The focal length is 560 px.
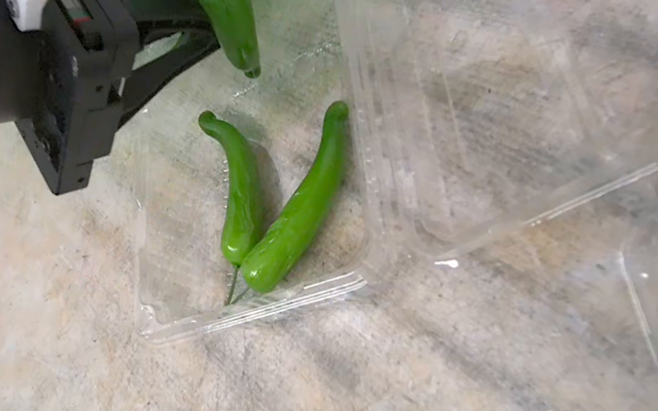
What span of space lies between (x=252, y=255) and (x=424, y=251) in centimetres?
8.3

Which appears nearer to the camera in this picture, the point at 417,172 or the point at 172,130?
the point at 417,172

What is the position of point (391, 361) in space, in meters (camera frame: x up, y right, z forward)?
(-0.064, 0.026, 0.248)

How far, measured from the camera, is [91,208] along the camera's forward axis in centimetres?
39.2

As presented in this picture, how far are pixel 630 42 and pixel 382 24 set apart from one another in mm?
121

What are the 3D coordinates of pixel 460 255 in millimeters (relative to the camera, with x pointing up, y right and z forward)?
(-21, 55, 251)

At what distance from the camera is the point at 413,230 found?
0.871ft

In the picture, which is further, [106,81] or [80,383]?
[80,383]

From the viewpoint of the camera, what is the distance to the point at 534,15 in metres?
0.28

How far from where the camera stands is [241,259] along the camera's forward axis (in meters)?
0.28

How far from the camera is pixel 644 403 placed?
0.20 metres

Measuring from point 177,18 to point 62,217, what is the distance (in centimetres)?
24.8

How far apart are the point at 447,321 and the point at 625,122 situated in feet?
0.33

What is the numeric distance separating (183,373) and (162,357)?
0.02m

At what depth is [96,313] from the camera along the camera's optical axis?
352 millimetres

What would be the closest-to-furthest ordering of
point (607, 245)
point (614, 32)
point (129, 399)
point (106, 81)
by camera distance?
point (106, 81), point (607, 245), point (614, 32), point (129, 399)

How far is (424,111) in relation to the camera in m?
0.28

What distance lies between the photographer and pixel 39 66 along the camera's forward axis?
0.596ft

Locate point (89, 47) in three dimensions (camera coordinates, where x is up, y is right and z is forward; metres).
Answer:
(0.048, -0.079, 0.176)

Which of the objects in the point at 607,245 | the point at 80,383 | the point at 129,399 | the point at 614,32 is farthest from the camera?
the point at 80,383

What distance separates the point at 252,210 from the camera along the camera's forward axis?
0.971 ft

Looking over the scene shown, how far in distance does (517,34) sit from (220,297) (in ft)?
0.63

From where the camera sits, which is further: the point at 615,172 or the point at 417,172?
the point at 417,172
